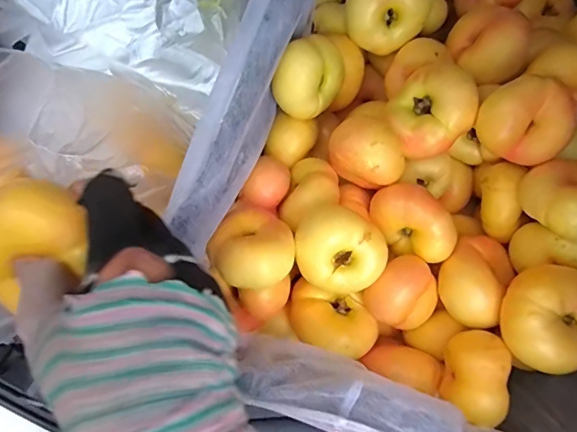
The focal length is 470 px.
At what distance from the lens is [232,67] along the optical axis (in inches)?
13.65

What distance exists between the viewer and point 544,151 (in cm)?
35.5

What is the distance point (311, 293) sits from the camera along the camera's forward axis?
39.9 centimetres

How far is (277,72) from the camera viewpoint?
1.201 feet

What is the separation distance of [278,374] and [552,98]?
27.6cm

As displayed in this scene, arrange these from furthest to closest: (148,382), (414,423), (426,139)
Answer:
1. (426,139)
2. (414,423)
3. (148,382)

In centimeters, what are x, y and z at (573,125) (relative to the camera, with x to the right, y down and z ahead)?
(21.2, -6.7, 35.0)

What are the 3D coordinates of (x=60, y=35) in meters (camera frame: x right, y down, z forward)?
(-0.259, -0.205, 0.534)

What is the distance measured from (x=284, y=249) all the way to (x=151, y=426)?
0.186 meters

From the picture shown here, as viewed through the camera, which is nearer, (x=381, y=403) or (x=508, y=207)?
(x=381, y=403)

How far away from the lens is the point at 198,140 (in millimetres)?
334

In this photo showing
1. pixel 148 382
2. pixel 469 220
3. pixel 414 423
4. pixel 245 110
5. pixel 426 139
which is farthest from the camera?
pixel 469 220

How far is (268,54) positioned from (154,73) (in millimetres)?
263

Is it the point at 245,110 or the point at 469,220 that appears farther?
the point at 469,220

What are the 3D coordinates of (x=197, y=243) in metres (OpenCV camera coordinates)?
(-0.063, 0.019, 0.324)

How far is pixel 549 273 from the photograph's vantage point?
0.346 metres

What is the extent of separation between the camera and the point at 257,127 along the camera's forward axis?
378mm

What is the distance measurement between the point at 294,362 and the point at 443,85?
23.8 cm

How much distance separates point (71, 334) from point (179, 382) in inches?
1.81

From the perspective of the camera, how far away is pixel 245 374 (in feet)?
0.981

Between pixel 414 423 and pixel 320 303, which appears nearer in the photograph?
pixel 414 423

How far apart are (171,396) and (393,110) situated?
29.2cm

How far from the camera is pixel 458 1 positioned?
0.457 meters
